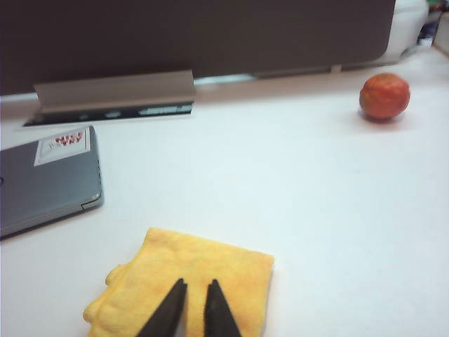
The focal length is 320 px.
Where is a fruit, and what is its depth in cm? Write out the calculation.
Pixel: (384, 94)
Edge pixels: (384, 73), (384, 118)
Size in pixels = 118 - 73 = 45 px
Physical size ≈ 7.2 cm
Depth = focal length * physical size / size in pixels = 320 * 7.2 / 45 = 51.2 cm
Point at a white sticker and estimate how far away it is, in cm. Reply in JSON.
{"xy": [72, 143], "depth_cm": 57.1}
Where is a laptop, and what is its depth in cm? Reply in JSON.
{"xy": [50, 175], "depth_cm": 50.1}
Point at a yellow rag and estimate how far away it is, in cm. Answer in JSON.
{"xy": [170, 255], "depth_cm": 35.1}
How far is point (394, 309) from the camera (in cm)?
29.9
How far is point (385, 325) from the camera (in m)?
0.289
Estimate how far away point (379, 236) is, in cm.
36.5
